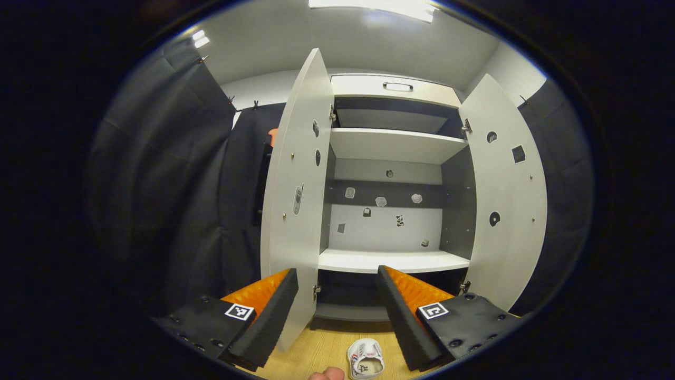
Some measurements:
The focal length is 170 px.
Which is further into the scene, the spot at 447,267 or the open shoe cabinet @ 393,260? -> The open shoe cabinet @ 393,260.
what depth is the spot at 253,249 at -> 0.994 m.
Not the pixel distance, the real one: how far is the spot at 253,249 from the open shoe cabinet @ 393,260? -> 0.919 m.
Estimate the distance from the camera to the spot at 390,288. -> 0.106 m.
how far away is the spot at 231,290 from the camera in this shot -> 0.821 m.
